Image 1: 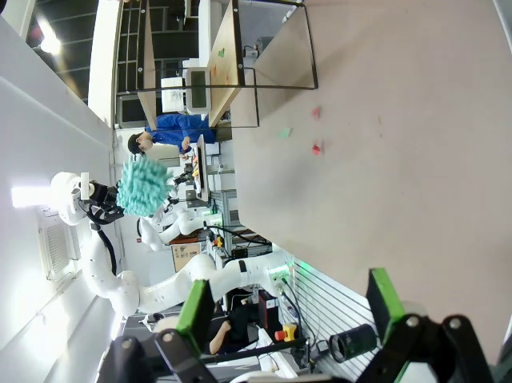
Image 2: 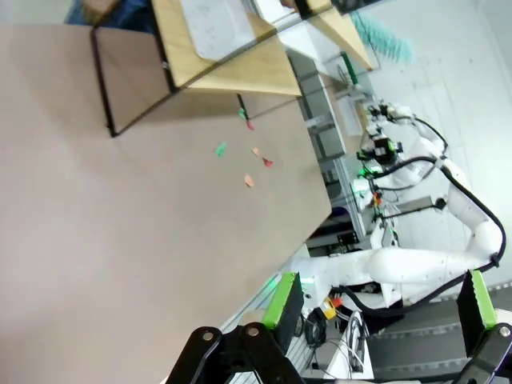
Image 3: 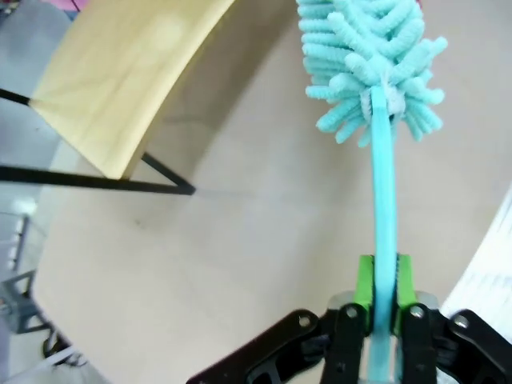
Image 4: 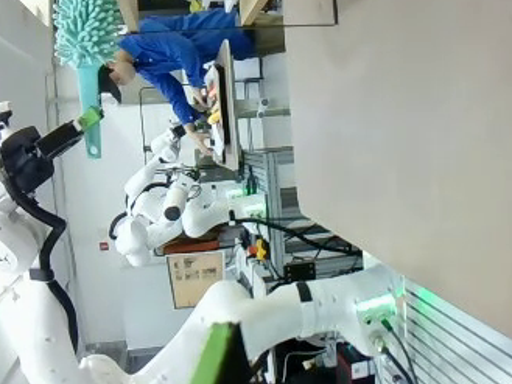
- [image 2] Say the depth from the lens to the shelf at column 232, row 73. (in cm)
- About 44 centimetres
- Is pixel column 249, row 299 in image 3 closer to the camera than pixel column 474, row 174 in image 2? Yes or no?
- Yes
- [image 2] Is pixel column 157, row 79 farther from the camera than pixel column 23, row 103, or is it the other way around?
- Pixel column 157, row 79
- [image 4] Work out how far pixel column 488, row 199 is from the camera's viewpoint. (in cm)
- About 51 centimetres
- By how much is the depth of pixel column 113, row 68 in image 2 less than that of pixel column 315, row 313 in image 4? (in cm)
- 73 centimetres
